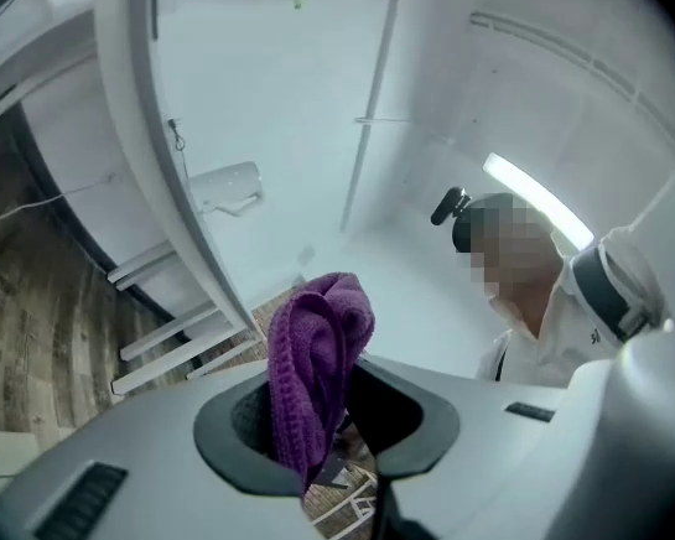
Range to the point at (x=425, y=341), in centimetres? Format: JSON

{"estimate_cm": 182.9}

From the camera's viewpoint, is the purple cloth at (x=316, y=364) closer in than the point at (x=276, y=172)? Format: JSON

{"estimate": true}

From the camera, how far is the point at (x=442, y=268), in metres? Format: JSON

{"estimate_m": 2.493}

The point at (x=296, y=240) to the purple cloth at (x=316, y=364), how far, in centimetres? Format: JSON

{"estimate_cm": 179.6}

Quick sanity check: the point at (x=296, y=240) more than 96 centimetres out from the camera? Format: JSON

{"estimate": true}

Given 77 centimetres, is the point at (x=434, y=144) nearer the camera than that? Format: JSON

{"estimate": false}

